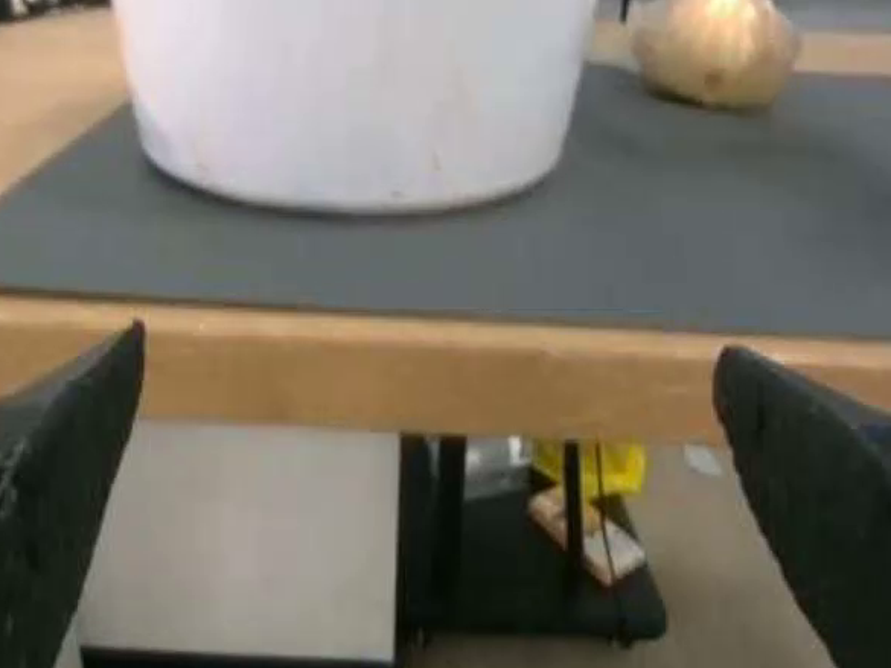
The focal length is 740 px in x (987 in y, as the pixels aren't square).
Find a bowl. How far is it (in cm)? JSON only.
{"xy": [349, 20], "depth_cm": 25.3}
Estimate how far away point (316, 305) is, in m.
0.24
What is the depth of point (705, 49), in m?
0.44
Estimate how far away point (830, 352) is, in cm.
23.2
